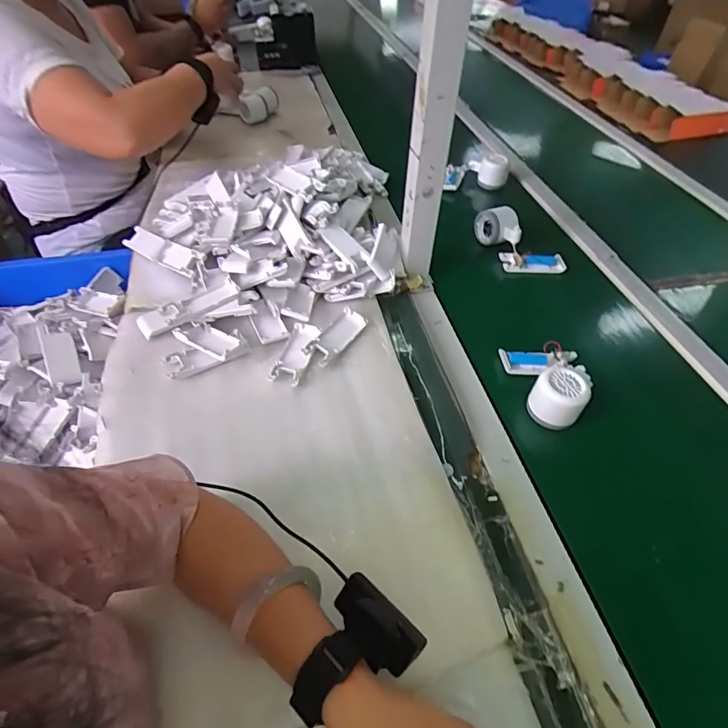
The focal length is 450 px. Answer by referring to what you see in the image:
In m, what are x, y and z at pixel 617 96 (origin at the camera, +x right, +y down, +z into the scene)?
(0.701, -0.739, 1.232)

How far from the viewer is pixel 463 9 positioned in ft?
1.520

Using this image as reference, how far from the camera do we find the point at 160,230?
28.21 inches

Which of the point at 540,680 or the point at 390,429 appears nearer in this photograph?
the point at 540,680

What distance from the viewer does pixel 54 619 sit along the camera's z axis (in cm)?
28.0

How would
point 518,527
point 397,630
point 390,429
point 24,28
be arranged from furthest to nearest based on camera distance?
point 24,28 > point 390,429 > point 518,527 > point 397,630

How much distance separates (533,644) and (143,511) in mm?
336

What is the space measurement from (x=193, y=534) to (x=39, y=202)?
81.2 centimetres

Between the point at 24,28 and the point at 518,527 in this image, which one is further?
the point at 24,28

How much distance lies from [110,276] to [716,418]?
1040 mm

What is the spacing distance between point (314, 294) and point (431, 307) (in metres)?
0.175

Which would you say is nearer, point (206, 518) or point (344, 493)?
point (206, 518)

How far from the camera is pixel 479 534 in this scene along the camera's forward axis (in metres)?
0.437

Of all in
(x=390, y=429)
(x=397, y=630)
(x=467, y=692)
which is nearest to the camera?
(x=397, y=630)

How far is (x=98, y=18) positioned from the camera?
3.263 ft

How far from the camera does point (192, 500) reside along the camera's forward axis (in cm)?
36.2

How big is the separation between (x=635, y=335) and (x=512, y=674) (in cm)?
59.0

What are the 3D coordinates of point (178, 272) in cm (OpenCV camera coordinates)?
(-27.0, -13.3, 64.9)

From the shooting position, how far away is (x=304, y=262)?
66.1cm

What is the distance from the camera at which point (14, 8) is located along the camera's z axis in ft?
2.060

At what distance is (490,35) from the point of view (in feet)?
5.499

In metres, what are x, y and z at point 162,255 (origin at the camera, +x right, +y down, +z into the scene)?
(-0.303, -0.163, 0.672)

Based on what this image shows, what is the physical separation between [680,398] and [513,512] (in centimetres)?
45.0
